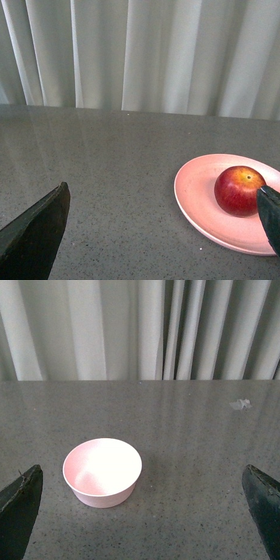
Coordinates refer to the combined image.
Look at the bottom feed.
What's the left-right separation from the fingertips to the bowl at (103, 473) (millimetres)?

That's 42mm left.

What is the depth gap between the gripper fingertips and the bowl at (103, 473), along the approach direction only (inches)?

Around 9.3in forward.

